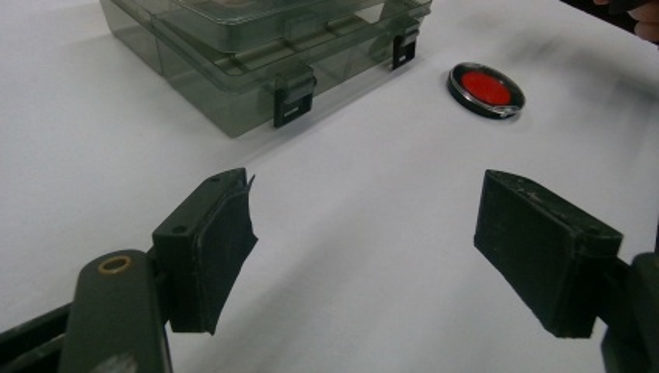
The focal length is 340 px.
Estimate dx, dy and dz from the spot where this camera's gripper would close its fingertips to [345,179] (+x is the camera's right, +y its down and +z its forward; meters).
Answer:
(-0.001, -0.006, 0.075)

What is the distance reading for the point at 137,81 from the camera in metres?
0.199

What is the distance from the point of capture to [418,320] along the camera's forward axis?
0.480 ft

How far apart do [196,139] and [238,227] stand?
10.9 cm

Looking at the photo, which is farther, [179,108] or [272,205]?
[179,108]

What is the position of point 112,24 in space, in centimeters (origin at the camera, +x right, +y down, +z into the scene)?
(-13.7, -10.3, 21.2)

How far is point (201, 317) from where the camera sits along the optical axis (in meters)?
0.069

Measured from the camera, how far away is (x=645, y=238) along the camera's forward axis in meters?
0.208

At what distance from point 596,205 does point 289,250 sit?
203 millimetres

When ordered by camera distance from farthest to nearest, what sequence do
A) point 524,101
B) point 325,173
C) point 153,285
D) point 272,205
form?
point 524,101
point 325,173
point 272,205
point 153,285

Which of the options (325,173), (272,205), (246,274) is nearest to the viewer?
(246,274)

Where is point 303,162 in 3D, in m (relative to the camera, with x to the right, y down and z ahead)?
(-0.014, -0.013, 0.188)

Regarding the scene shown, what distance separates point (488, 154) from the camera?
0.227 metres

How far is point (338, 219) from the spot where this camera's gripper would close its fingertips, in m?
0.060

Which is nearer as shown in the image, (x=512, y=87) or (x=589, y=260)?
(x=589, y=260)

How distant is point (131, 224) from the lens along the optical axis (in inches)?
5.70

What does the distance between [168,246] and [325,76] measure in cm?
17.0

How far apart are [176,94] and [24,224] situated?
0.100m

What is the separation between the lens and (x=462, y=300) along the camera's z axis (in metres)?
0.157

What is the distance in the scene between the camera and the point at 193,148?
0.177 m

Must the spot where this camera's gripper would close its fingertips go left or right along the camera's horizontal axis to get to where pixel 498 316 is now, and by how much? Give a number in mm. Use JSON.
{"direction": "right", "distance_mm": 68}

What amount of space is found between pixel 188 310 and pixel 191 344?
66 millimetres

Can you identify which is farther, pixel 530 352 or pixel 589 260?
pixel 530 352

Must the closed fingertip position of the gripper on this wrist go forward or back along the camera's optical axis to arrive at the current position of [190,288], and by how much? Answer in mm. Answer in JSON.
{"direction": "back", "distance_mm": 43}

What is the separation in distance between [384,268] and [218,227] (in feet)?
0.332

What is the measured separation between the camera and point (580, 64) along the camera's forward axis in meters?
0.347

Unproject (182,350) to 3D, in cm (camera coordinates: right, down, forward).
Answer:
(-5.3, 5.9, 12.1)
